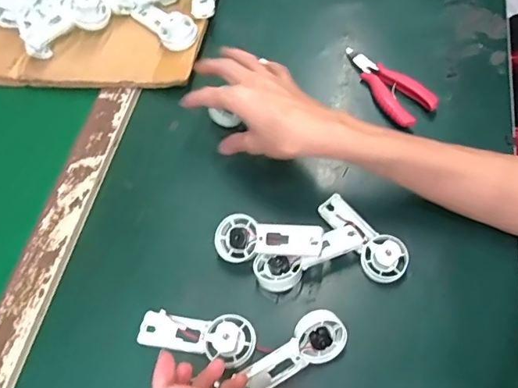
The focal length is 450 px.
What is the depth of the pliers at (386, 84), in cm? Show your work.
Opposite edges: (350, 48), (428, 113)
True size across the line of sight ≈ 11.0 cm
Size in the image = sqrt((428 - 350)^2 + (113 - 48)^2) = 102 px
Depth = focal length * true size / size in the image = 450 * 11.0 / 102 = 48.5 cm
